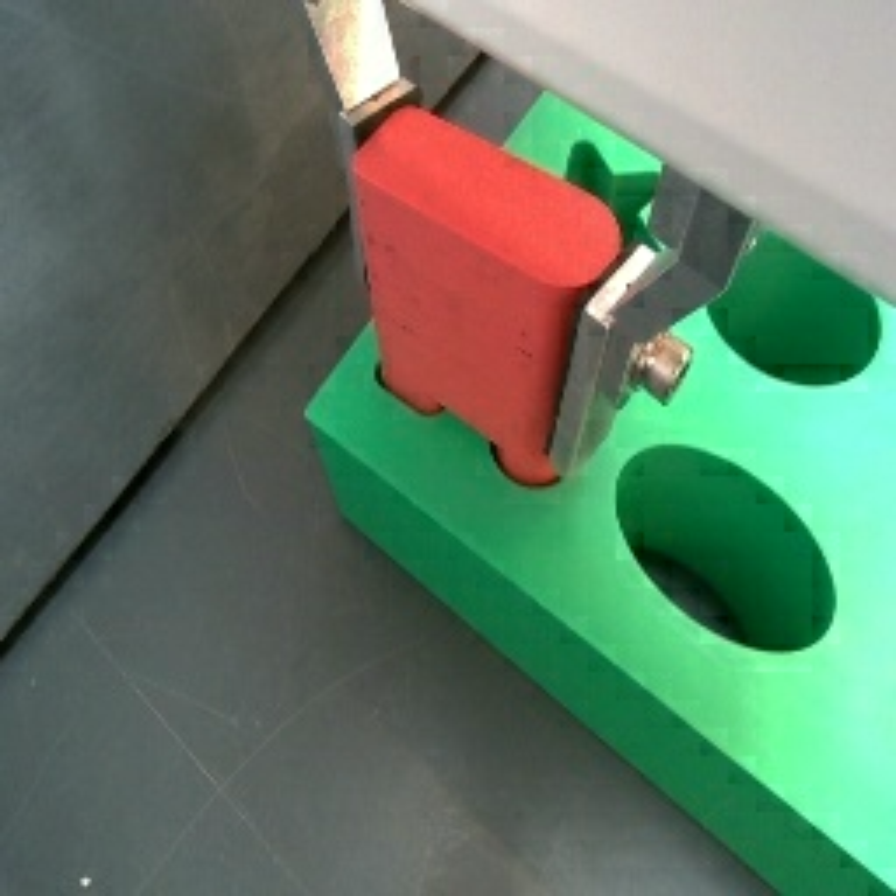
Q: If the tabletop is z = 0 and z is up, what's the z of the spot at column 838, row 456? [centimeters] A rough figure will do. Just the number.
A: 5
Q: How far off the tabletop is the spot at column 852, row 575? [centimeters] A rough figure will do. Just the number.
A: 5
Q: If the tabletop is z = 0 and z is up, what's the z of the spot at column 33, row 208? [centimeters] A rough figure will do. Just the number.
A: 7
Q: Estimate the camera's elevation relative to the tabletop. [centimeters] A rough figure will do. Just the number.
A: 18
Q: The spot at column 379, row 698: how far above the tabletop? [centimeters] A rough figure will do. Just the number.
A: 0
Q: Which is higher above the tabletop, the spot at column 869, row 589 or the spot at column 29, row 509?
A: spot at column 869, row 589
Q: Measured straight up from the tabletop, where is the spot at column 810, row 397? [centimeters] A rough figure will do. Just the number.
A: 5
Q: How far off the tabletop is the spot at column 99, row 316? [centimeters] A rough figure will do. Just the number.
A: 4
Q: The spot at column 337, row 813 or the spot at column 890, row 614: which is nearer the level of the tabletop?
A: spot at column 337, row 813
